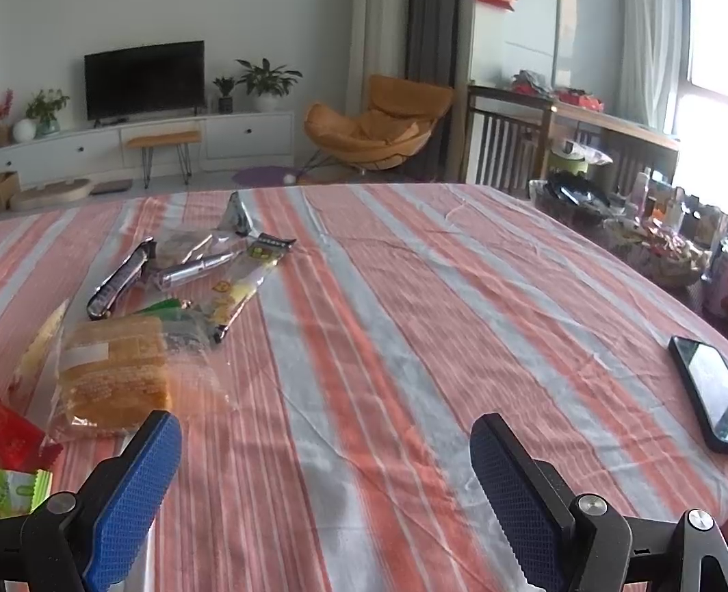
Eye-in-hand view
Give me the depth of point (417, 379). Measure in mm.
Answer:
305 mm
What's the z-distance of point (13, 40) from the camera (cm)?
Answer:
178.7 cm
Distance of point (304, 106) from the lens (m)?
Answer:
2.821 m
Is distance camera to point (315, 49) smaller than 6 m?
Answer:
Yes
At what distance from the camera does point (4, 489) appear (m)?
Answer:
0.152 m
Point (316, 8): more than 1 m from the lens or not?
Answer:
Yes
